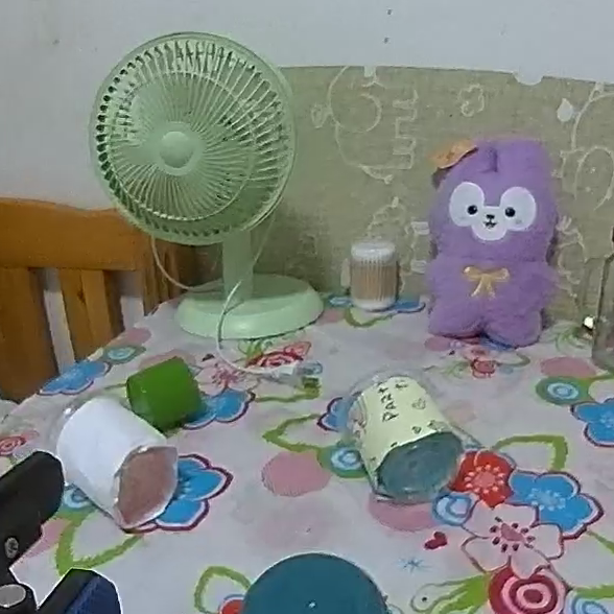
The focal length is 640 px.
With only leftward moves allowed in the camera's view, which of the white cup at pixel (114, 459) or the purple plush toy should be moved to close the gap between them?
the purple plush toy
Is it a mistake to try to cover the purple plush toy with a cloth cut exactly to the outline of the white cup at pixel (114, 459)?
yes
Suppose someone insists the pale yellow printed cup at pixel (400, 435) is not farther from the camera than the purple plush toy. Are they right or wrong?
right
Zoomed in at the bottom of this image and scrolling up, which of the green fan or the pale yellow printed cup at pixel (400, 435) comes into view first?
the pale yellow printed cup
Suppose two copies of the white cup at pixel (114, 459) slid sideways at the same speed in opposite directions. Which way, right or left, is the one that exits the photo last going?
right
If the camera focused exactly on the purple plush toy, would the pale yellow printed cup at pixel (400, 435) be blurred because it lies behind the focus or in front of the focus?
in front of the focus
